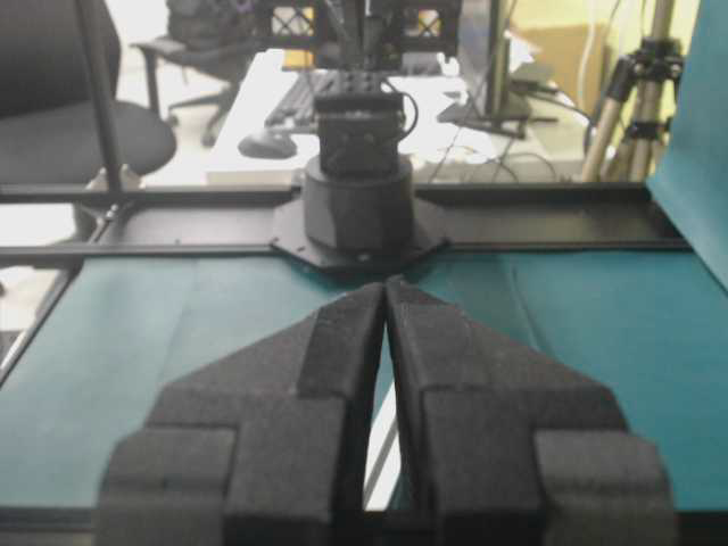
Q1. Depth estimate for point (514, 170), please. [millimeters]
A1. Close to 1100 millimeters.

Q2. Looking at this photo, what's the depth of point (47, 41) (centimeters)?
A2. That's 164.2 centimeters.

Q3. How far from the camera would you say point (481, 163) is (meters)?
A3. Close to 1.107 meters.

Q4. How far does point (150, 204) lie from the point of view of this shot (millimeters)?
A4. About 714 millimeters from the camera.

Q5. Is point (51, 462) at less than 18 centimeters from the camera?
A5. No

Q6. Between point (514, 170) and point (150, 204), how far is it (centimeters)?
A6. They're about 58.6 centimeters apart.

